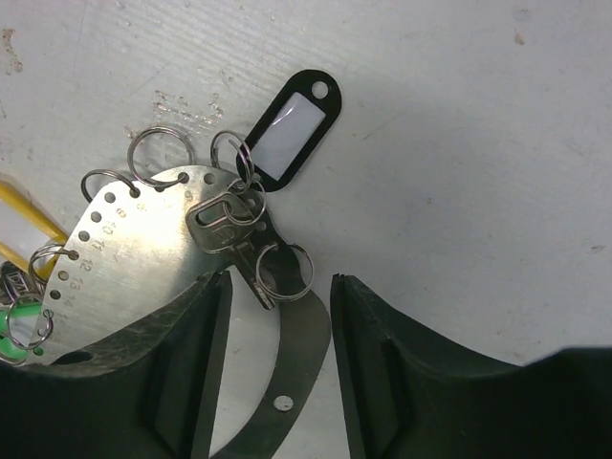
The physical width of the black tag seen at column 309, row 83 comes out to 2.2 cm.
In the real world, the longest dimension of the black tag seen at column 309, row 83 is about 4.4 cm.
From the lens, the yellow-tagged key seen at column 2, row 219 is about 16.5 cm away.
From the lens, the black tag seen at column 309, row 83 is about 15.0 cm away.
